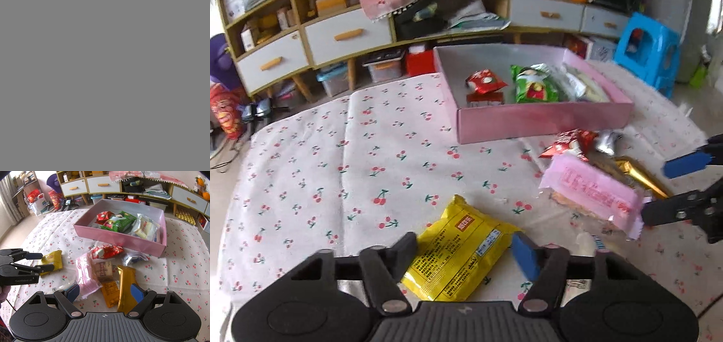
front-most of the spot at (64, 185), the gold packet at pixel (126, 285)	gold packet at pixel (126, 285)
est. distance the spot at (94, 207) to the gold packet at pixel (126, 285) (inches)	11.6
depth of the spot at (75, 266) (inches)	9.2
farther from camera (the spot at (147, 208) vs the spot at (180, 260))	spot at (147, 208)
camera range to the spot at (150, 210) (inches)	12.0
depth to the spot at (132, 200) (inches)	34.6
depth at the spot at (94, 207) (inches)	12.5
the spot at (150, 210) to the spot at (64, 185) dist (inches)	46.9
